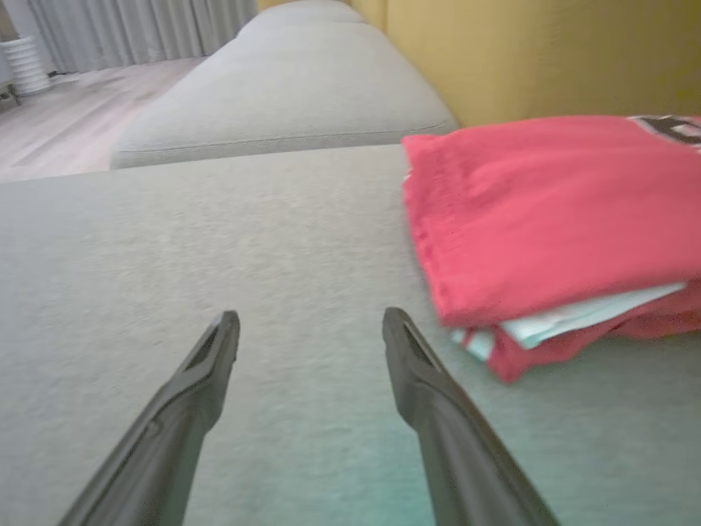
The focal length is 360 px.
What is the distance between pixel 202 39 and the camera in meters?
3.055

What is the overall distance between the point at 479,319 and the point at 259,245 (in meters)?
0.131

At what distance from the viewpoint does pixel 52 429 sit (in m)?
0.126

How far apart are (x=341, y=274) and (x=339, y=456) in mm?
96

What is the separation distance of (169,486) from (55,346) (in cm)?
14.9

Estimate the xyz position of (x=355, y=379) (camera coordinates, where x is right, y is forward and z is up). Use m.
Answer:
(0.002, 0.149, -0.049)

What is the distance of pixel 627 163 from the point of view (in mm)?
180

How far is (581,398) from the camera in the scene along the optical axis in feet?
0.484

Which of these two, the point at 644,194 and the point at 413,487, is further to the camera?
the point at 644,194

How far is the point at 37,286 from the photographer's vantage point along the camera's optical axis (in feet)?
0.611

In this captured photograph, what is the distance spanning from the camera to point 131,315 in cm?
17.0

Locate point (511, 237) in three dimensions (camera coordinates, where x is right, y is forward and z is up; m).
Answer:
(0.070, 0.167, 0.011)

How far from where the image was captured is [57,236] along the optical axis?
229mm

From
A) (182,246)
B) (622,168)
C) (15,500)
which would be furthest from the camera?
(182,246)

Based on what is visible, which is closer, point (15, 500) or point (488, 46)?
point (15, 500)

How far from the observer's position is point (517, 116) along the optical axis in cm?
52.2

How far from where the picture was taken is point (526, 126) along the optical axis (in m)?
0.219

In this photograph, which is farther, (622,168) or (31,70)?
(31,70)

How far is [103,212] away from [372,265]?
0.686 ft

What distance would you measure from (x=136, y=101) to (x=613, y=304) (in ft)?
8.322

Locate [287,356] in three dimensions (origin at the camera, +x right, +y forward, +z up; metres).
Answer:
(-0.028, 0.156, -0.042)

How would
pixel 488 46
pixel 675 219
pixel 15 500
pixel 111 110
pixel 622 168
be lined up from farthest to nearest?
pixel 111 110 → pixel 488 46 → pixel 622 168 → pixel 675 219 → pixel 15 500

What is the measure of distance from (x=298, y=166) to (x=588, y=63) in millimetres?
379
